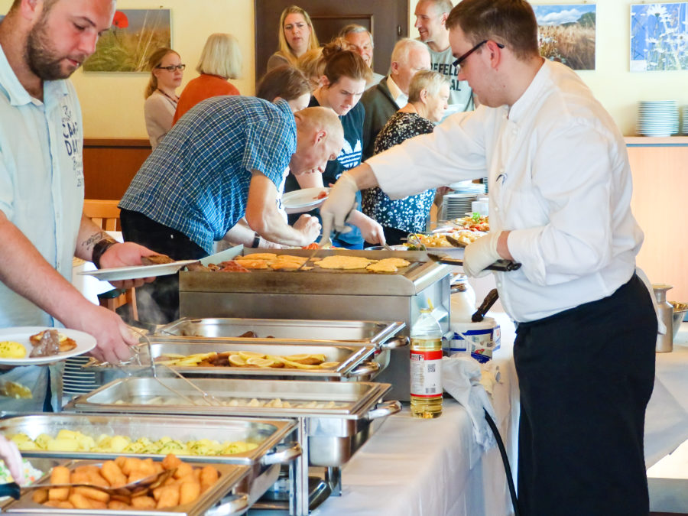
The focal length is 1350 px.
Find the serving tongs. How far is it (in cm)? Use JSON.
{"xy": [154, 371], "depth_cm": 265.8}
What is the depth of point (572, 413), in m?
3.08
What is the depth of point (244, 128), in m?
3.85
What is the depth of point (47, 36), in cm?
278.1
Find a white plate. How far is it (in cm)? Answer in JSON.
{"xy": [137, 270], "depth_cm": 280.5}
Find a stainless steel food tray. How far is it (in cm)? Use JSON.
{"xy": [230, 391], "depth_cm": 262.4}
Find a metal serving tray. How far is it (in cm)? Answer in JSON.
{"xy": [269, 348], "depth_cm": 290.7}
